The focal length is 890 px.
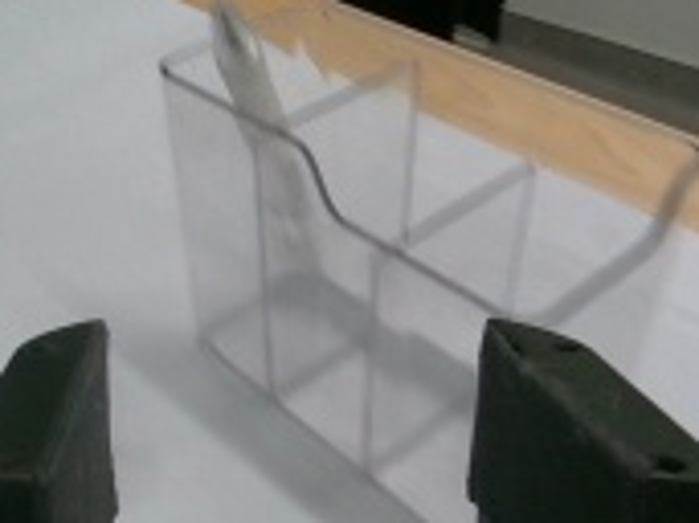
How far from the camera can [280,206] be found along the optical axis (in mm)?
228

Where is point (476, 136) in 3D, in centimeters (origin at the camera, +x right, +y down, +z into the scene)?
(3.4, -3.4, 25.7)

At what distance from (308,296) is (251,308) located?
0.034 m

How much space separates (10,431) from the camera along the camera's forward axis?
74 millimetres

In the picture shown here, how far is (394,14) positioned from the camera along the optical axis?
1452 millimetres

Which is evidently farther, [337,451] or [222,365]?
[222,365]

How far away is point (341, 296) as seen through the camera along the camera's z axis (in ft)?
0.738

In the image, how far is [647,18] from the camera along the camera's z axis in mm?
1763

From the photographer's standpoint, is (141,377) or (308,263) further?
(141,377)

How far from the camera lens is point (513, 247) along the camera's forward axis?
253mm

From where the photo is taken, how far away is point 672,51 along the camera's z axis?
5.787ft

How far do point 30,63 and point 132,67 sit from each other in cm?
5.9

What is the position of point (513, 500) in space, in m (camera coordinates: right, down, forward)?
(0.017, 0.025, 0.095)

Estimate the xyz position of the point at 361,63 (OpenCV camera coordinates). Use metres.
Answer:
(0.002, -0.057, 0.268)

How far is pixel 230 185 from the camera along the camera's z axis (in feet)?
0.793

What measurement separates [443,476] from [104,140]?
25.5 cm

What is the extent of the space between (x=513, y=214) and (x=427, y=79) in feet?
0.150

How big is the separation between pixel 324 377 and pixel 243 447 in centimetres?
3.8

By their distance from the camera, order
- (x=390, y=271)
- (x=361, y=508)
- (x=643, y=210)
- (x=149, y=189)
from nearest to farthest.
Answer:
(x=390, y=271)
(x=643, y=210)
(x=361, y=508)
(x=149, y=189)

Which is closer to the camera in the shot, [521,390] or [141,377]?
[521,390]

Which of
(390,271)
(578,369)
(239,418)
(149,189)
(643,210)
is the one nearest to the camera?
(578,369)

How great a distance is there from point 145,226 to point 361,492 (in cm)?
15.8

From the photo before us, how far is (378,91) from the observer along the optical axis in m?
0.248
